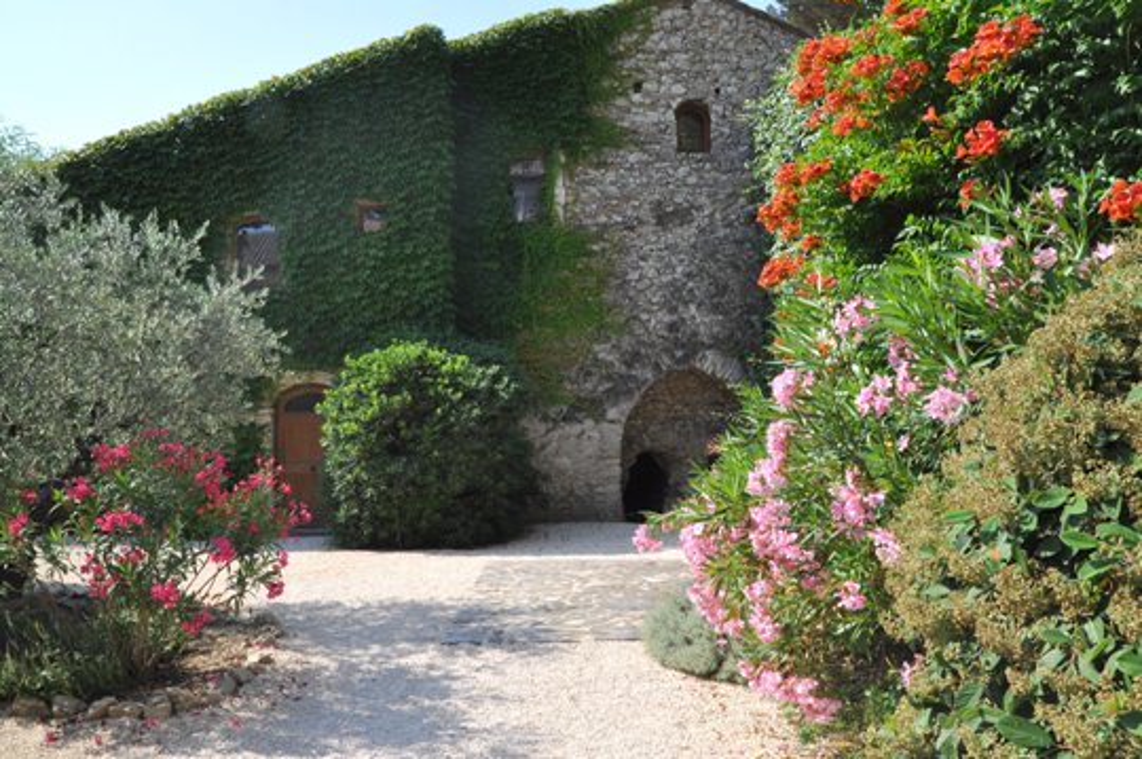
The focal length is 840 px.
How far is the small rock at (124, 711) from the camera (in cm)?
423.0
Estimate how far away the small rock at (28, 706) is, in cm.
423.0
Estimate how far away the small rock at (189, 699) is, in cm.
437.1
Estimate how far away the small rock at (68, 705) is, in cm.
423.4
